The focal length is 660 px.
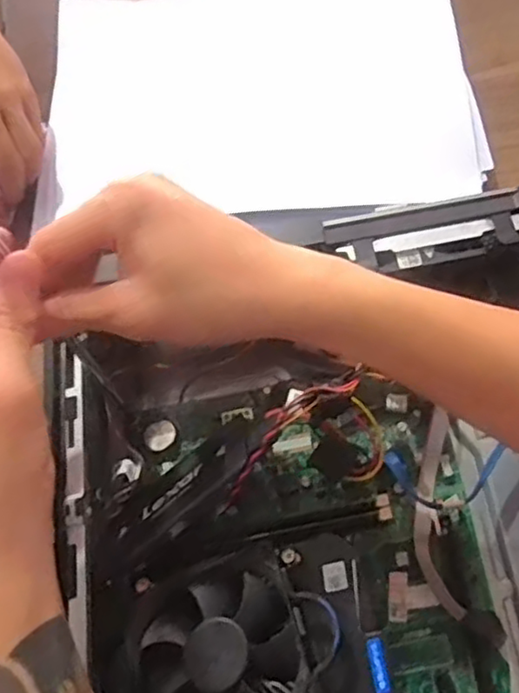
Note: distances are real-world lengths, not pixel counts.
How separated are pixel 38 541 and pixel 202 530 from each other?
0.152 m

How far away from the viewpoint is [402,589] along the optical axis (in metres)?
0.371

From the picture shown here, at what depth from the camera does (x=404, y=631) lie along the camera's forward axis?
0.362m

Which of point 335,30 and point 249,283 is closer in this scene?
point 249,283

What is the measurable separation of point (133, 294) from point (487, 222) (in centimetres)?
20.1

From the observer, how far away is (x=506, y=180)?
1.521ft

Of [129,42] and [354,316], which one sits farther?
[129,42]

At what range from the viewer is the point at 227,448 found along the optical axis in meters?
0.365

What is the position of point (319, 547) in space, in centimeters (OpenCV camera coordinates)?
(3.3, 10.4, 34.8)

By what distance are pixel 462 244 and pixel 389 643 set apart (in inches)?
8.77

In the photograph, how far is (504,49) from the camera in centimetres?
52.0

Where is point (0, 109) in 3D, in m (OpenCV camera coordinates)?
(-0.171, -0.161, 0.468)

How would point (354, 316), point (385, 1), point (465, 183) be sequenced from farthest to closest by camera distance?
point (385, 1) → point (465, 183) → point (354, 316)

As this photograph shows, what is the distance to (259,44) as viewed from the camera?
55.1 centimetres

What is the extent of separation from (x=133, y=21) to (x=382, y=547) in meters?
0.450

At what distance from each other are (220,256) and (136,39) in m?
0.359

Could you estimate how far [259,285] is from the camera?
0.269m

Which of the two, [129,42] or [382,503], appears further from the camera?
[129,42]

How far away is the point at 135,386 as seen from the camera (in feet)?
1.504

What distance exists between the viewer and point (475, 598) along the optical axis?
0.360m

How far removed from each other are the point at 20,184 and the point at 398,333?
325 millimetres

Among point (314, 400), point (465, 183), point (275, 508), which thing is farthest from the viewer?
point (465, 183)

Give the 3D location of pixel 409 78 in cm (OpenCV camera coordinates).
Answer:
(12.1, -21.3, 50.4)
